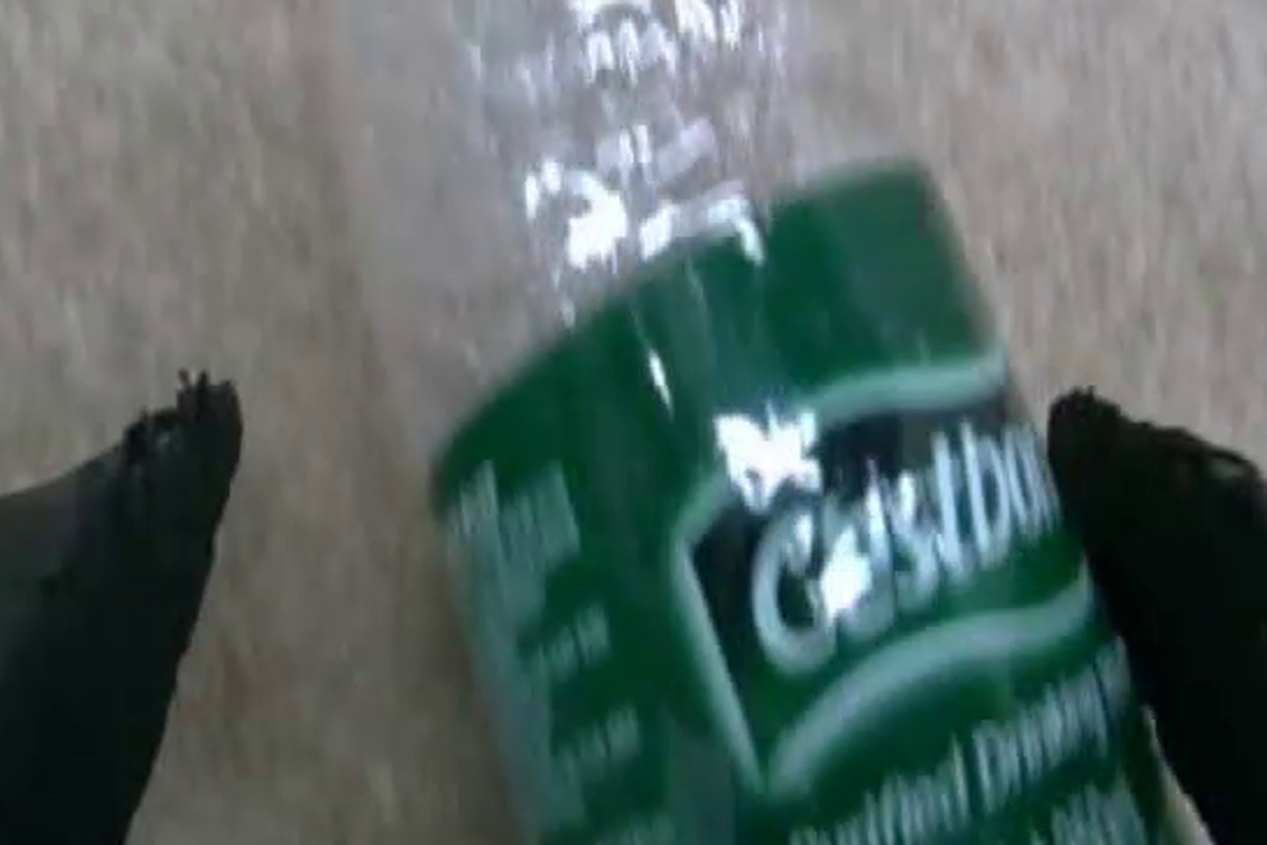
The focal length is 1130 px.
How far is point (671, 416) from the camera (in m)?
0.102
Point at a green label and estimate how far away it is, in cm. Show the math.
Position in the image: (831, 750)
Edges: (509, 765), (1087, 577)
Apparent span = sqrt((1087 - 509)**2 + (765 - 577)**2) = 608 px
Physical span ~ 5.7 cm
Distance from the camera = focal length * physical span / apparent span = 1130 * 5.7 / 608 = 10.6 cm
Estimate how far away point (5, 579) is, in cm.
8.8
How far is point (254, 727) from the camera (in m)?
0.134
